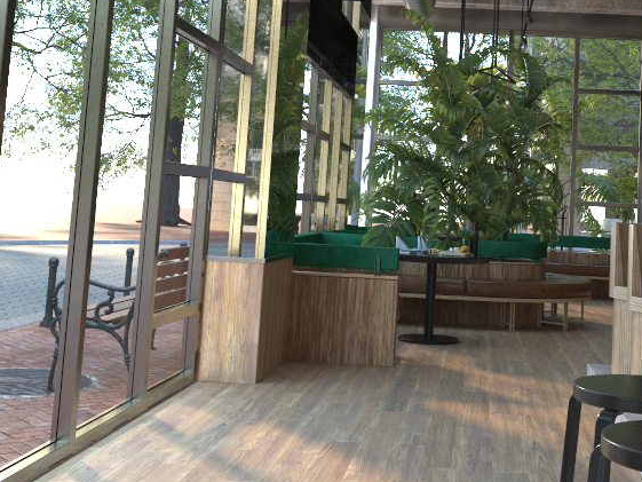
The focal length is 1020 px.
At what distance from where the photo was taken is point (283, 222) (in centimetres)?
721

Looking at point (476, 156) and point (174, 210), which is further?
point (476, 156)

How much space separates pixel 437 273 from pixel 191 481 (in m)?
6.20

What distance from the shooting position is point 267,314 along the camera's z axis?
6.89 metres

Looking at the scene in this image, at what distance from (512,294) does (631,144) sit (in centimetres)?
545

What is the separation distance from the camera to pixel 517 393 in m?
6.63

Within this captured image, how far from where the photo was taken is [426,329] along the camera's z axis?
8999mm

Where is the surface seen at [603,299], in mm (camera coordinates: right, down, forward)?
(3897, 825, 13966)

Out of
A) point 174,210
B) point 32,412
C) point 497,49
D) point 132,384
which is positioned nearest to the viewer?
point 32,412

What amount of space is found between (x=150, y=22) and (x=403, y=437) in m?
2.53

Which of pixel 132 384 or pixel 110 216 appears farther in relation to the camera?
pixel 132 384

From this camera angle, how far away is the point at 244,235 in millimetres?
6681

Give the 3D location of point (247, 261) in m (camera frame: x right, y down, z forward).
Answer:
(-0.46, 0.12, 6.67)

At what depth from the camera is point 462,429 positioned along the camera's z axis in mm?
5525

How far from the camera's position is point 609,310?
1236cm

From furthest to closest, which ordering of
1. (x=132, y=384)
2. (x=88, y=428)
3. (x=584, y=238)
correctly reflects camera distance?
(x=584, y=238) > (x=132, y=384) > (x=88, y=428)

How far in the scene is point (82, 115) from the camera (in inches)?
185

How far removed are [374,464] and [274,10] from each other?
10.3ft

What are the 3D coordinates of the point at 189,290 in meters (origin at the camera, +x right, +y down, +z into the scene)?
(-0.81, 0.29, 6.65)

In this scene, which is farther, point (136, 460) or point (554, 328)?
point (554, 328)

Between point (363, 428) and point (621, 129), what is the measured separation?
32.7ft

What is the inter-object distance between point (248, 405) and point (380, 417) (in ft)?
2.49

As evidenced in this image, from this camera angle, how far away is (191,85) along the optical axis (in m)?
6.30
